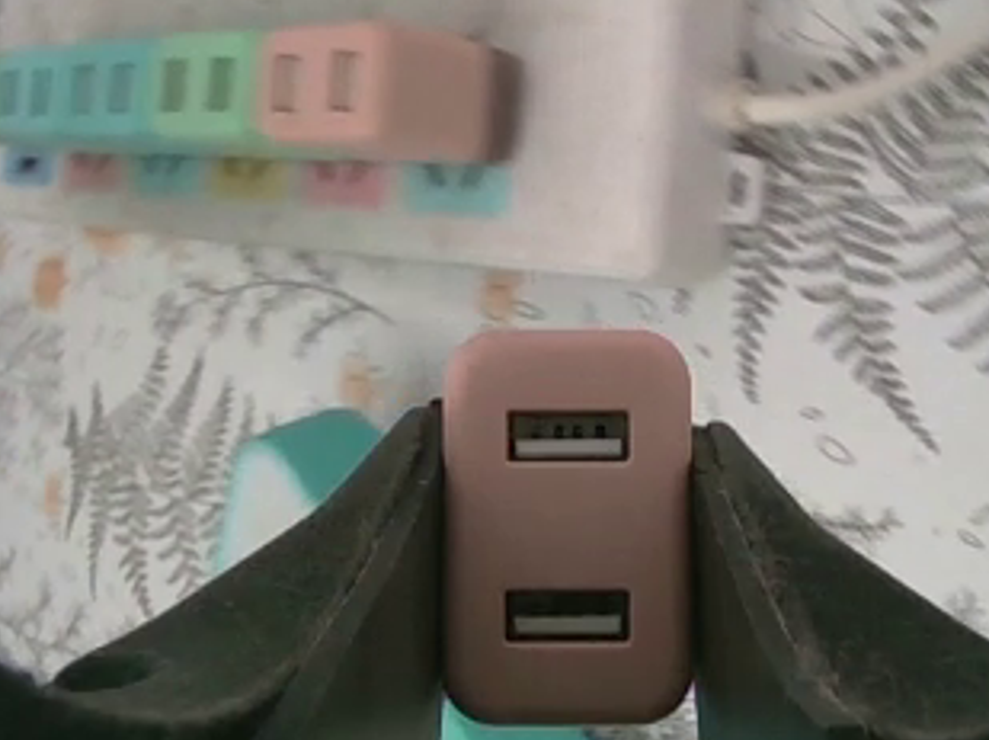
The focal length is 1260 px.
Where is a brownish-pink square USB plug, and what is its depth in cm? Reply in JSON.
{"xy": [564, 424], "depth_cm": 12.8}
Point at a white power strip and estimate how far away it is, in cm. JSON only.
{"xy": [622, 17], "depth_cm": 26.9}
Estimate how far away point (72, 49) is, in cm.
32.7
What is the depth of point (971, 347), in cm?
25.0
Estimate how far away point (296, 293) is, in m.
0.39
